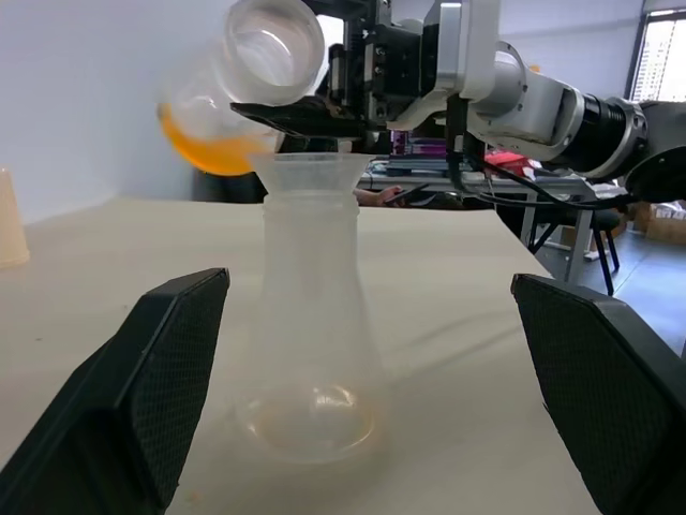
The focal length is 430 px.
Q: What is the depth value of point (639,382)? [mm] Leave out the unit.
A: 61
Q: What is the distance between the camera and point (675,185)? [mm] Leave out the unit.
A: 311
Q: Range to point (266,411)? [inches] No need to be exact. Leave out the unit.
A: 9
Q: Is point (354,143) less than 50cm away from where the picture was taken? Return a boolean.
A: true
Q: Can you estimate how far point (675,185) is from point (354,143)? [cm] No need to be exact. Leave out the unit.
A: 25
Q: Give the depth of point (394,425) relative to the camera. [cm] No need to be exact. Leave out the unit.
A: 23
